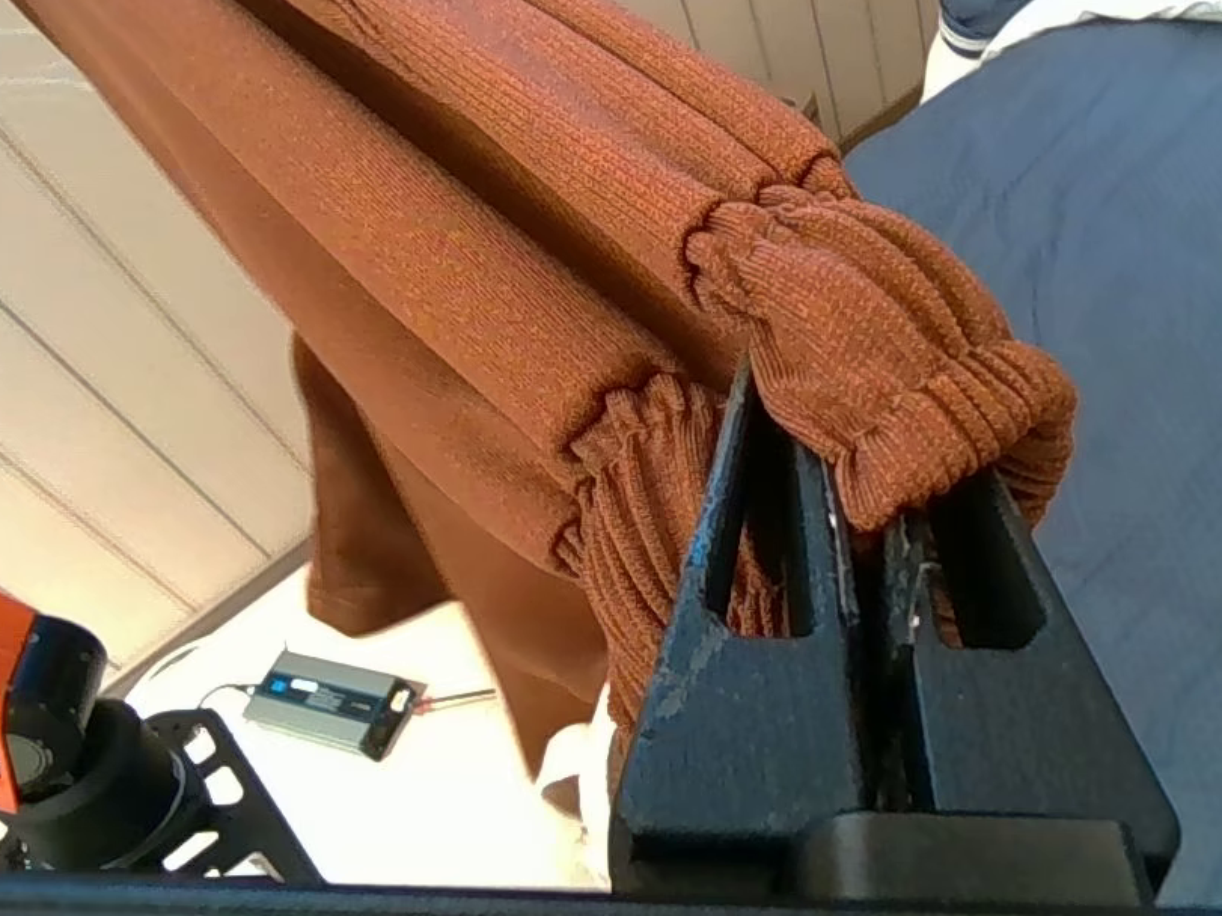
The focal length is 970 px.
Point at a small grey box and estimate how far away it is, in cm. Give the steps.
Position in the image: (329, 701)
Opposite edges: (321, 743), (345, 664)
Apparent span = sqrt((345 - 321)^2 + (743 - 664)^2) = 83 px
Real span ≈ 10.6 cm
Distance = focal length * real span / apparent span = 970 * 10.6 / 83 = 123.9 cm
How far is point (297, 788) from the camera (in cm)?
126.8
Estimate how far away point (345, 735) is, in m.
1.276
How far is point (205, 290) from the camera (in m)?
1.225
